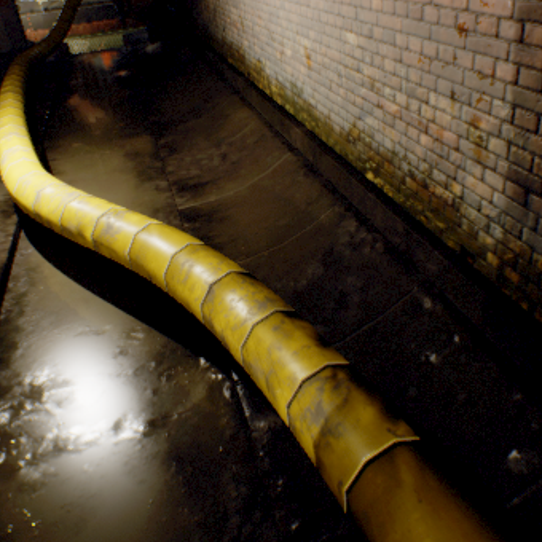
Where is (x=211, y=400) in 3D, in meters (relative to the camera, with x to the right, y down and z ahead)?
(-0.38, 0.80, 3.33)

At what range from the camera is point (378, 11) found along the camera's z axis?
3161 millimetres

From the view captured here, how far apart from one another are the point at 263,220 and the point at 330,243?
0.89 m

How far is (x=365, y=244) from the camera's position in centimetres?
379

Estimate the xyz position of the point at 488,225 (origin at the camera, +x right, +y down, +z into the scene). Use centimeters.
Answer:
(117, -26, 275)

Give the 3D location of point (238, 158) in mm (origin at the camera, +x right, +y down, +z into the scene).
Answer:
(-384, -1339, 5847)

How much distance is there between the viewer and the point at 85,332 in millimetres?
3982

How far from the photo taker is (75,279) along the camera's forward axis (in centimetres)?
458

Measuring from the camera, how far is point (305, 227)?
4.34 metres

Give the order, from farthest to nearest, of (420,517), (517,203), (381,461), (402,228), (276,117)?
(276,117) > (402,228) > (517,203) > (381,461) > (420,517)

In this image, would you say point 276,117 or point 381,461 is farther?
point 276,117

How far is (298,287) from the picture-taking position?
386cm

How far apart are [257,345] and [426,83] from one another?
1.79 metres

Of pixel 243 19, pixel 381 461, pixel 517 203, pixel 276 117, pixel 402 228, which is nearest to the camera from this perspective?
pixel 381 461

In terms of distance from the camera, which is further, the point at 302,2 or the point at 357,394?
the point at 302,2

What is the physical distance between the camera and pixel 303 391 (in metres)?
2.42

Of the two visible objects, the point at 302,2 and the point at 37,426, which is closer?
the point at 37,426

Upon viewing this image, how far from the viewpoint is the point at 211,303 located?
3.08 metres

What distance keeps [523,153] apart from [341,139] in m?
2.20

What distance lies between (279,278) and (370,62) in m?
1.73

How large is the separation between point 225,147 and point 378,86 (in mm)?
3078

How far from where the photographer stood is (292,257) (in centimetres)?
415

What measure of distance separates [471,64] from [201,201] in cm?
331
